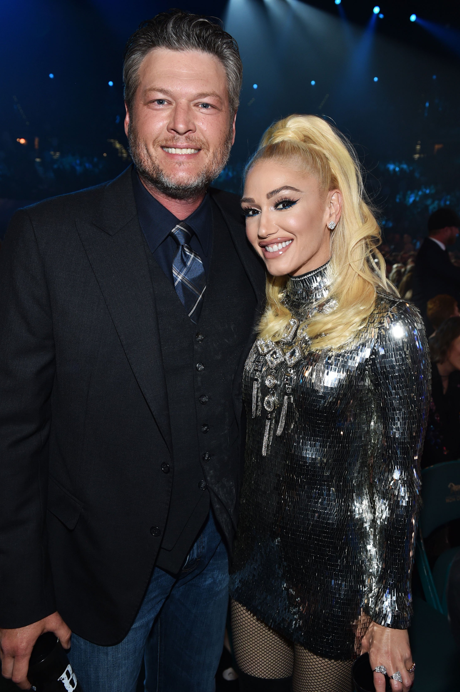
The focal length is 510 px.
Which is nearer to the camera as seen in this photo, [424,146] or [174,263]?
[174,263]

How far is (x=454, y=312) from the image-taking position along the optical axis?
4.10m

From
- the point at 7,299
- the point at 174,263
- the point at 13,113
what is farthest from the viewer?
the point at 13,113

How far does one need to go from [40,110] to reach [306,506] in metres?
4.44

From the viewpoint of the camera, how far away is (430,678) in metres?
1.78

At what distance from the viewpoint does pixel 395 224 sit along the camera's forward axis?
486 centimetres

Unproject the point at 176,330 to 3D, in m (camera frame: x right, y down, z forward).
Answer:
(-0.14, -0.04, 1.40)

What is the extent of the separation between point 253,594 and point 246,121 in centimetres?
482

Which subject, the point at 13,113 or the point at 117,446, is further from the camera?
the point at 13,113

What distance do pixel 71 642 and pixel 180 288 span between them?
3.42ft

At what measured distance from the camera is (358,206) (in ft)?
5.03

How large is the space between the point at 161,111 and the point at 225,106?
194 millimetres

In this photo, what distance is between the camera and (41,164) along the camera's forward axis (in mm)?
4855

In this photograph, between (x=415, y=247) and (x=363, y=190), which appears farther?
(x=415, y=247)

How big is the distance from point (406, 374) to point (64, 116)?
4.42m

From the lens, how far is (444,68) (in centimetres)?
431

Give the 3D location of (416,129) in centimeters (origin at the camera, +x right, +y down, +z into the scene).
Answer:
(169, -196, 463)

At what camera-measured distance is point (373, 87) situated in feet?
15.6

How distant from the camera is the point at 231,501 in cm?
152

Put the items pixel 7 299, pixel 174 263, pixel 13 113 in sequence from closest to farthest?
pixel 7 299
pixel 174 263
pixel 13 113

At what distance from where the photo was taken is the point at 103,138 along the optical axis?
485cm

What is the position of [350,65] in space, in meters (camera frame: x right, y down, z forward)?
(1.12, -2.62, 4.79)

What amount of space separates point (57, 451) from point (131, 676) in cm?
69
